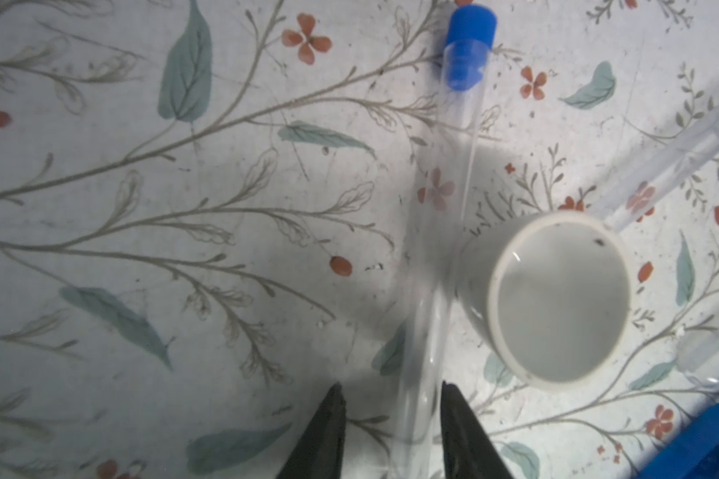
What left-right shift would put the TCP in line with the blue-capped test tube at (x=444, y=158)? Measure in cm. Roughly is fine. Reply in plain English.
The left-right offset of the blue-capped test tube at (x=444, y=158) with respect to the end effector is 2 cm right.
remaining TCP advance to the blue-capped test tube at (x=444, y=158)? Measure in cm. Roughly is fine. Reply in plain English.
Along the gripper's pointing direction, the blue-capped test tube at (x=444, y=158) lies ahead of the fingertips by 4 cm.
